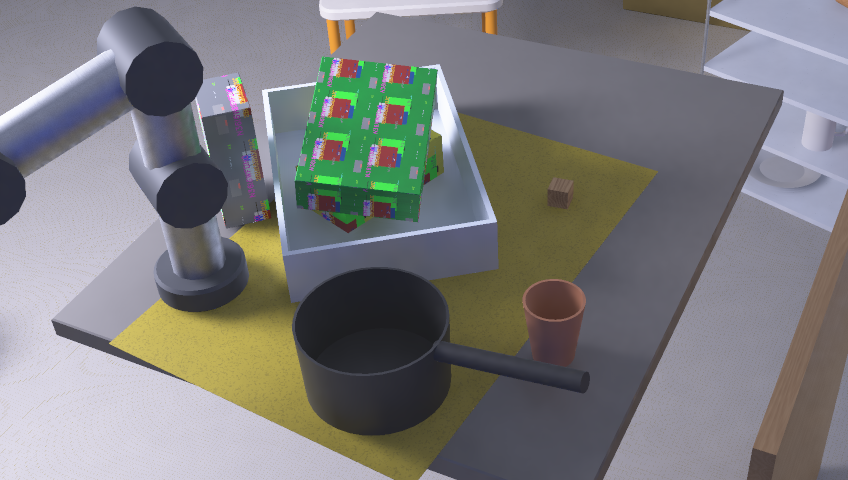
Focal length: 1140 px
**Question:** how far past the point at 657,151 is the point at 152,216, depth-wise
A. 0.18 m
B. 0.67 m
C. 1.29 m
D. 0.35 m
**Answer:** C

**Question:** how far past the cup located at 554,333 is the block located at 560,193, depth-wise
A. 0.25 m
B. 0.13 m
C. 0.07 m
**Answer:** A

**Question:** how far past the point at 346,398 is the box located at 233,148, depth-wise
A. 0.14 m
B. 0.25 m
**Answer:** B

